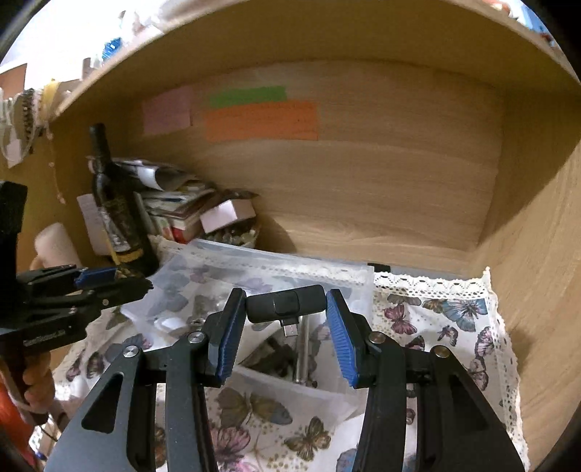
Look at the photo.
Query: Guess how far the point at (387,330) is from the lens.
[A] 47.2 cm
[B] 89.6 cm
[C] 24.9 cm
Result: C
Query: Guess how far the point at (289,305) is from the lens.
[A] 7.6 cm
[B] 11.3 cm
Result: B
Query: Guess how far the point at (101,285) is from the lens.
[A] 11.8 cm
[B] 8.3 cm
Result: A
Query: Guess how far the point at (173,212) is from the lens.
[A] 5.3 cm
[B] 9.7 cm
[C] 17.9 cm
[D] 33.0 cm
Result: D
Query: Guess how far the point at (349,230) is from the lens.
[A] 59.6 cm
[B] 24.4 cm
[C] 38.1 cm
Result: C
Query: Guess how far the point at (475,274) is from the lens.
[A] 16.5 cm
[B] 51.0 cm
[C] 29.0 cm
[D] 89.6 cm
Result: C
